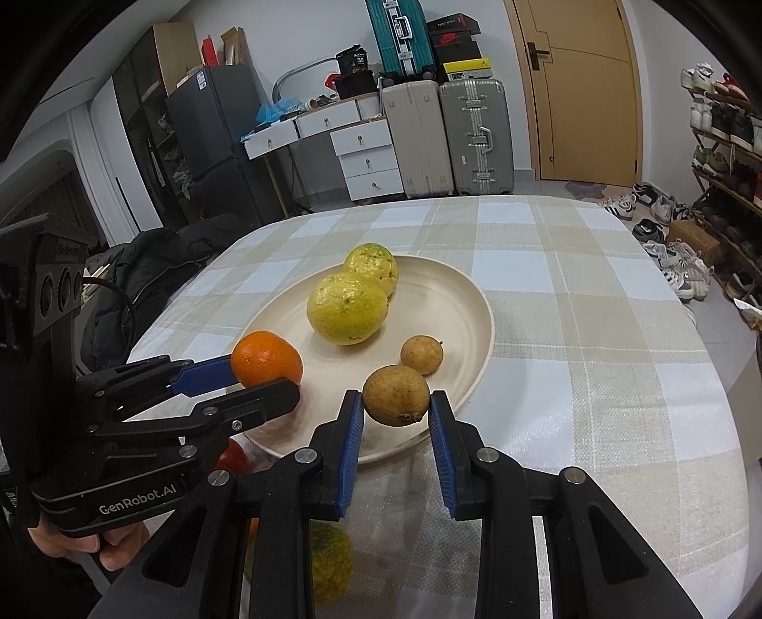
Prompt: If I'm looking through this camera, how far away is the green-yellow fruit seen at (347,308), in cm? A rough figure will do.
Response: 19 centimetres

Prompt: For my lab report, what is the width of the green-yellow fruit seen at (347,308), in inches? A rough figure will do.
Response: 2 inches

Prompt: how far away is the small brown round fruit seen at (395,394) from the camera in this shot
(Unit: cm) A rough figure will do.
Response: 11 centimetres

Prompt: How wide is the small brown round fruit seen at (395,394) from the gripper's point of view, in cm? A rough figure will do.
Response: 3 centimetres

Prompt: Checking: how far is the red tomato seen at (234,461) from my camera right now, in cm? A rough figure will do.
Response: 15 centimetres

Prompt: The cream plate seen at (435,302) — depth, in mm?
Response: 234 millimetres

